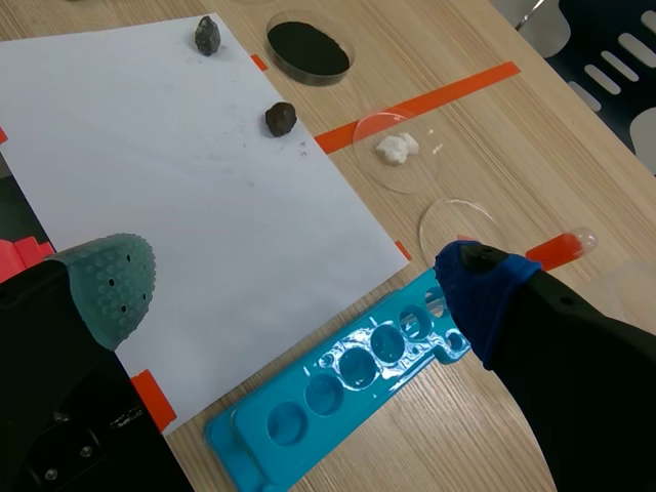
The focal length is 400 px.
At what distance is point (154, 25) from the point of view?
0.346m

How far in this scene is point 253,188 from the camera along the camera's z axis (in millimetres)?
311

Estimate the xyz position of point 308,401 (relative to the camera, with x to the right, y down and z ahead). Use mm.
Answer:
(-16, 94, 238)

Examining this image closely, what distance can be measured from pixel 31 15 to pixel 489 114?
17.08 inches

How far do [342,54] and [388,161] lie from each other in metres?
0.132

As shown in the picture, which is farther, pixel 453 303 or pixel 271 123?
pixel 271 123

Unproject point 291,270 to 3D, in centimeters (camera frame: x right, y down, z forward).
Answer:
(-3.1, 1.9, 29.2)

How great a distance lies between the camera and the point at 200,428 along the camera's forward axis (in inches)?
9.15

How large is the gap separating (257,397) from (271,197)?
0.490 ft

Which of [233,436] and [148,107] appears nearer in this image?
[233,436]

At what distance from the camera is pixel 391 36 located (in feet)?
1.470

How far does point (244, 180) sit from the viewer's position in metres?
0.310

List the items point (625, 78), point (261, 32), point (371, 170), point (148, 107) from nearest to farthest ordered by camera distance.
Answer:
point (148, 107)
point (371, 170)
point (261, 32)
point (625, 78)

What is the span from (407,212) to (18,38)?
33.2 cm

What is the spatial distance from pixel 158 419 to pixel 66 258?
17.6 cm

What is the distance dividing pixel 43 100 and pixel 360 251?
0.256 metres

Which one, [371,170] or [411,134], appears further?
[411,134]

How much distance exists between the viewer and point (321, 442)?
0.729 feet

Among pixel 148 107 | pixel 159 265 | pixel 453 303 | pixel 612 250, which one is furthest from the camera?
pixel 612 250

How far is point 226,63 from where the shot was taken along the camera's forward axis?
0.354 metres

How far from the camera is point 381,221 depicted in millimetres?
337

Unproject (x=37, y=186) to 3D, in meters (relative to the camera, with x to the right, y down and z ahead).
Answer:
(-0.194, -0.038, 0.259)

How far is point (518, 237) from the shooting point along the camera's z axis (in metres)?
0.381
